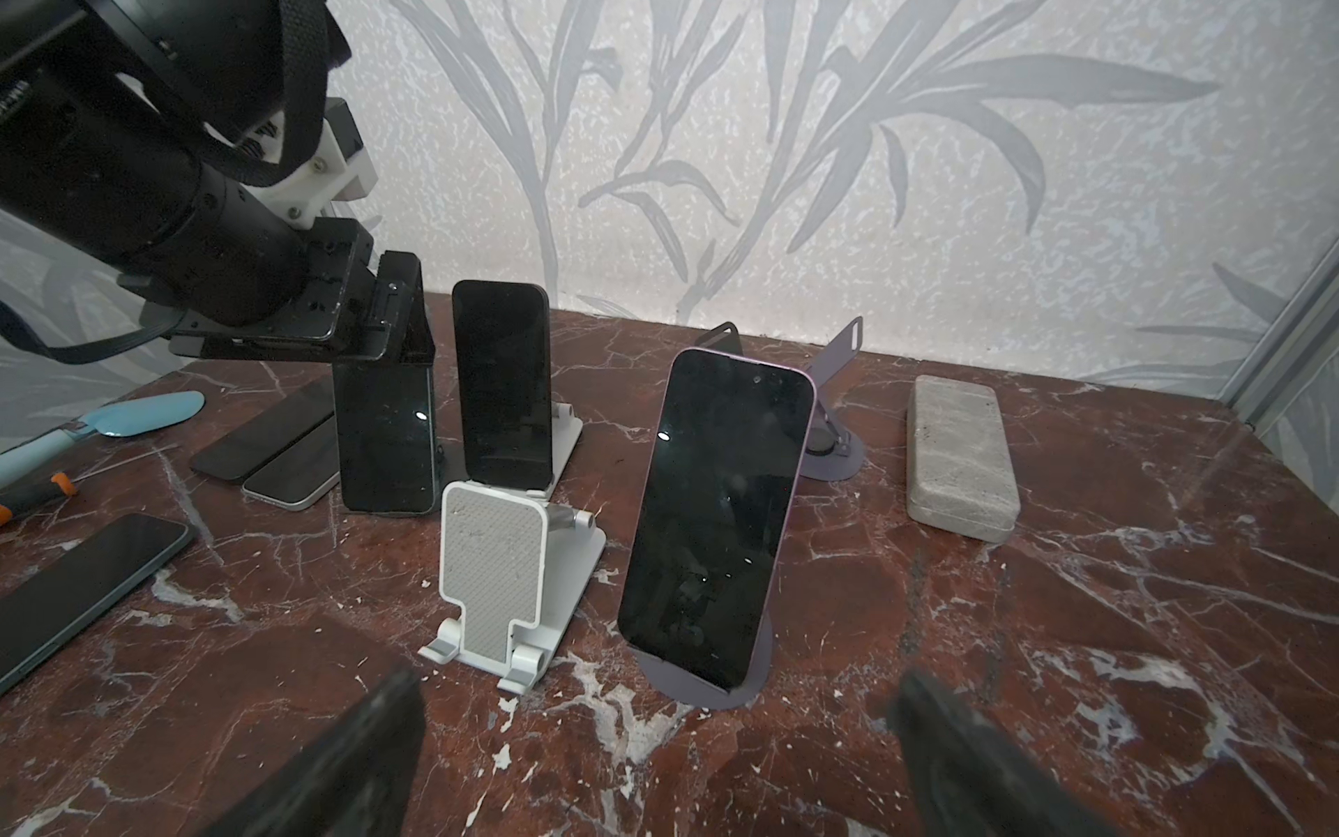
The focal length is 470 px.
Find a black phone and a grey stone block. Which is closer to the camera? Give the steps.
Black phone: at (727, 451), depth: about 22.3 cm
Grey stone block: at (959, 466), depth: about 35.3 cm
Depths: 22.3 < 35.3
Closer to the camera: black phone
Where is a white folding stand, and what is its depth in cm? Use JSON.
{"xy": [523, 547], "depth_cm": 24.9}
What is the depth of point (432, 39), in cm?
57.6
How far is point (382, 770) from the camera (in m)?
0.082
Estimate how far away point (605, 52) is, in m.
0.527
